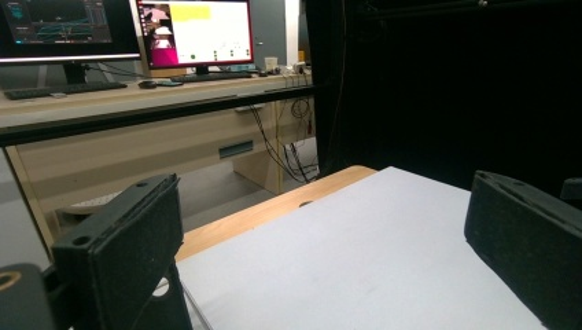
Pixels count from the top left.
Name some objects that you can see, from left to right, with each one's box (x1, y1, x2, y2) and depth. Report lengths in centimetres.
1. computer monitor: [0, 0, 140, 84]; 137.3 cm
2. wooden desk: [0, 76, 314, 246]; 116.8 cm
3. black keyboard: [4, 82, 128, 100]; 138.3 cm
4. computer monitor: [136, 0, 254, 74]; 168.7 cm
5. black keyboard: [170, 72, 253, 82]; 175.9 cm
6. wooden desk: [176, 166, 376, 261]; 50.9 cm
7. white cup: [265, 56, 277, 72]; 199.3 cm

